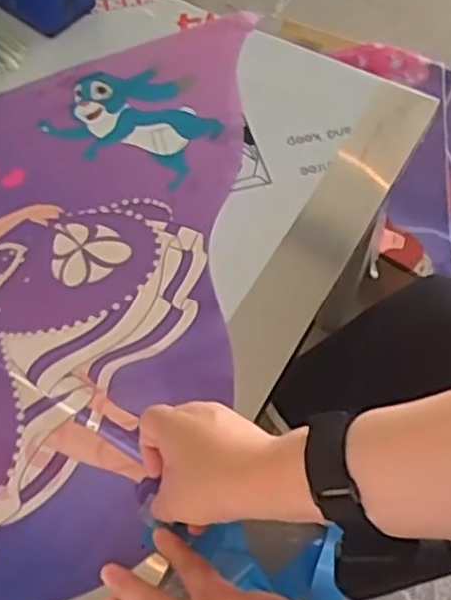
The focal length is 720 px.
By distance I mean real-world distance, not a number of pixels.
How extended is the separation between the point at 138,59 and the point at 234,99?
110mm

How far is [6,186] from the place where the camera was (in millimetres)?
648

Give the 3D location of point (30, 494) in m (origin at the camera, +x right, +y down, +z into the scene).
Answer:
(-0.140, 0.140, 0.518)

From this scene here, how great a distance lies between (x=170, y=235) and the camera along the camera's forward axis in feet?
2.047

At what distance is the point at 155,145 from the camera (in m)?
0.675

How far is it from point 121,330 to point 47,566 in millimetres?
182

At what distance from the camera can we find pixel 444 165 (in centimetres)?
104.5

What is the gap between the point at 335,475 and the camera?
1.265ft

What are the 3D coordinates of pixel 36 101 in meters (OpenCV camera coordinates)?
(-0.185, -0.194, 0.694)

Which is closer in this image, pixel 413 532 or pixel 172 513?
pixel 413 532

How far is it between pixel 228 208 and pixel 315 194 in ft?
0.265

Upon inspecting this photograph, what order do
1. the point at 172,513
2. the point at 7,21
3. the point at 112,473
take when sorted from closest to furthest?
1. the point at 172,513
2. the point at 112,473
3. the point at 7,21

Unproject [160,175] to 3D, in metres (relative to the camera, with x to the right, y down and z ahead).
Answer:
(-0.059, -0.114, 0.655)

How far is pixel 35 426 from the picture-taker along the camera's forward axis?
540mm

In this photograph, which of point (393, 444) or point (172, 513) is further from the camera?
point (172, 513)

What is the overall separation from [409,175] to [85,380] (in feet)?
2.080

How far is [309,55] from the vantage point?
2.358ft

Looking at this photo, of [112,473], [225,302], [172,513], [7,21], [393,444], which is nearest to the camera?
[393,444]

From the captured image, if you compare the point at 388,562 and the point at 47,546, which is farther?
the point at 47,546

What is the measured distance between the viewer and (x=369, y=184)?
0.662 m

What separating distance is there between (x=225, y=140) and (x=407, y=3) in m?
0.938

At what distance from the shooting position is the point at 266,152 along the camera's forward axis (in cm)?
66.7

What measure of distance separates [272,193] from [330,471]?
322 millimetres
